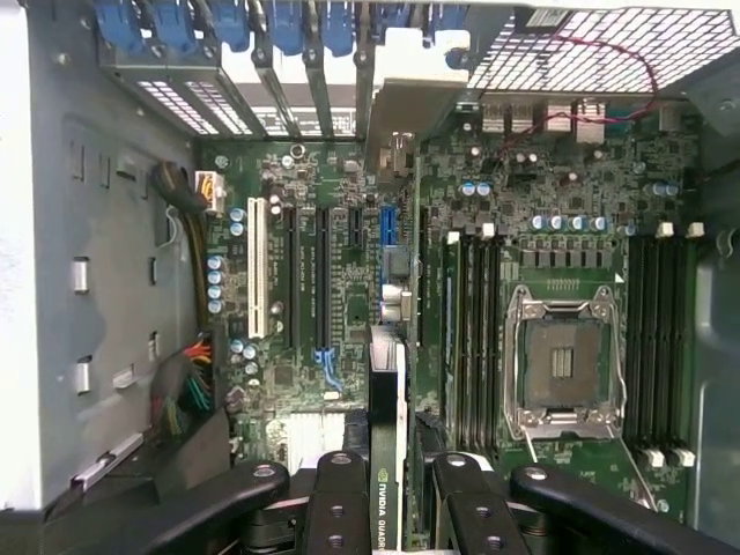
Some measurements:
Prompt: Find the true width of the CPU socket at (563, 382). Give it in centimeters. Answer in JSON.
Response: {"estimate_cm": 7.8}

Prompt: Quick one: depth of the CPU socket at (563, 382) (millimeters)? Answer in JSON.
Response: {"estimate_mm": 299}

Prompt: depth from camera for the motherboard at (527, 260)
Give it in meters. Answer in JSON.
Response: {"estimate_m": 0.291}

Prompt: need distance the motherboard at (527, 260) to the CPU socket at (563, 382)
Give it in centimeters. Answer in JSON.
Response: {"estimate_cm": 8.4}

